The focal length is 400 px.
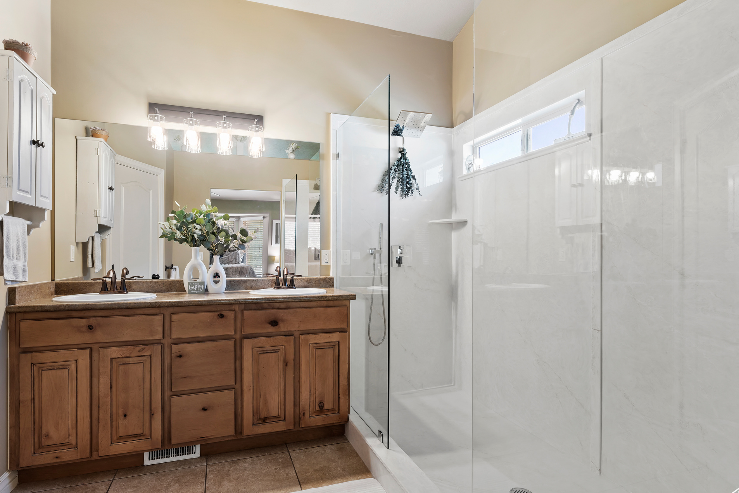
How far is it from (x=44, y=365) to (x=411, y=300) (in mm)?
2219

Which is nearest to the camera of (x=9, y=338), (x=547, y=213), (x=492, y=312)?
(x=547, y=213)

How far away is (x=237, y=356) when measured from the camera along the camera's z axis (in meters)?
2.14

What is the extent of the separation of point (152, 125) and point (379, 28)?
1794mm

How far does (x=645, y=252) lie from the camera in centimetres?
104

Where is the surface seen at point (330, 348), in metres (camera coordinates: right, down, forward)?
(-0.23, 0.60, 2.36)

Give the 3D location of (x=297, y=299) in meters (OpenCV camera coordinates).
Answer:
(-0.41, 0.30, 2.27)

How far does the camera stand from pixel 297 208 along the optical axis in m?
2.82

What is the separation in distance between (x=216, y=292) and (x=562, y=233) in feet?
6.45

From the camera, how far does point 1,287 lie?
181 centimetres

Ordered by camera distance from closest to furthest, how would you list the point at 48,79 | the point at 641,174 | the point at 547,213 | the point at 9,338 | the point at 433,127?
the point at 641,174 < the point at 547,213 < the point at 9,338 < the point at 48,79 < the point at 433,127

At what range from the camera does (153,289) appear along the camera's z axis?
2456 mm

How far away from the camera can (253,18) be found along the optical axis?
269cm

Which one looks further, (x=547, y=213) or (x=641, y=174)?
(x=547, y=213)

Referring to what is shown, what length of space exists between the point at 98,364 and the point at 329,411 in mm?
1227

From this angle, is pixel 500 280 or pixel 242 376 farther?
pixel 242 376

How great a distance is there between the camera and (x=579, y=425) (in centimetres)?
115

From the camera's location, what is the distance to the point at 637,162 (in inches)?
41.1

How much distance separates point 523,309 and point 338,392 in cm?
140

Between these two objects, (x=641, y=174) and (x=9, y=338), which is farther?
(x=9, y=338)

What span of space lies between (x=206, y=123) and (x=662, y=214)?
253 cm

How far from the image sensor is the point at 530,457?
130 centimetres

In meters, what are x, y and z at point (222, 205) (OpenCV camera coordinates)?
(-0.97, -0.27, 2.62)
